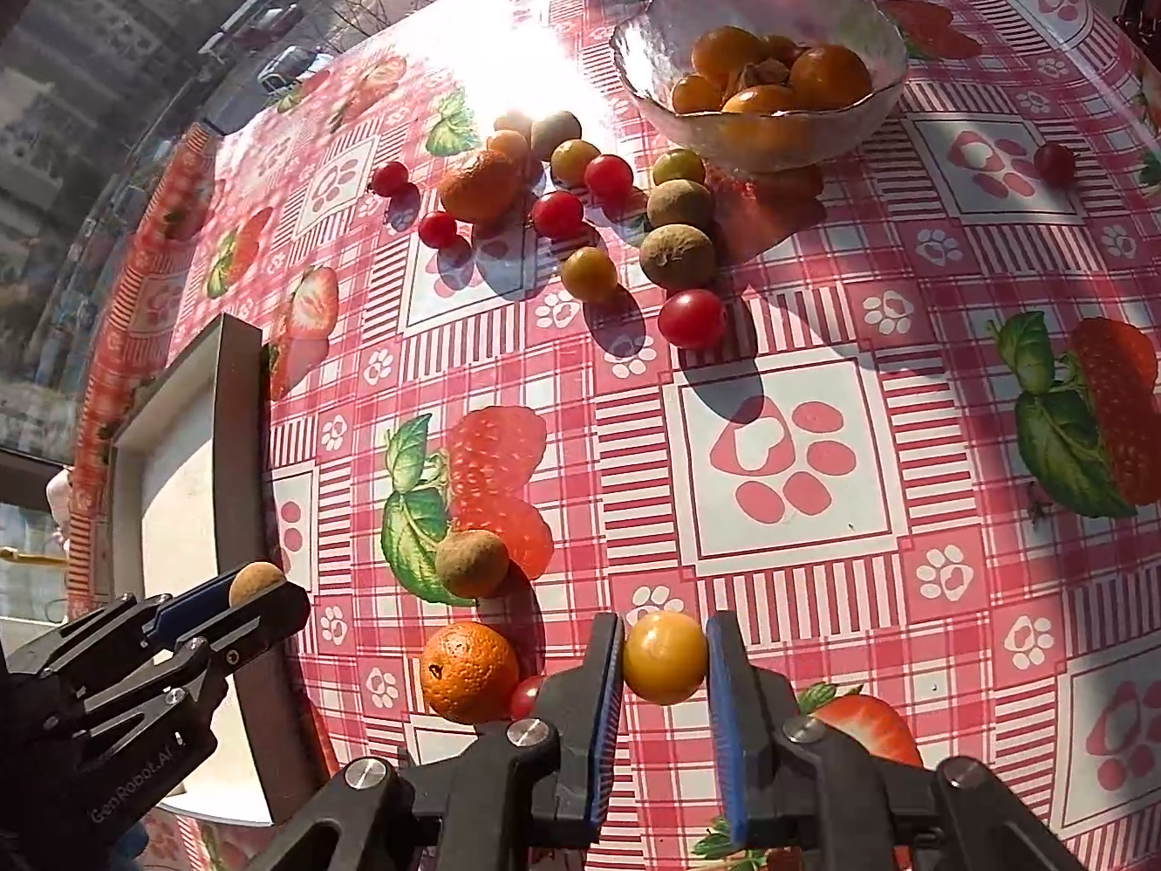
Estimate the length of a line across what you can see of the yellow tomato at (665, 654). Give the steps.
True span ≈ 2.2 cm
Opposite edges: (665, 610), (665, 705)
Span in the image = 705 − 610 = 95 px
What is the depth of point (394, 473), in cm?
21.8
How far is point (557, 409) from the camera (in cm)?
20.2
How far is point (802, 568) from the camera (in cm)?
17.2
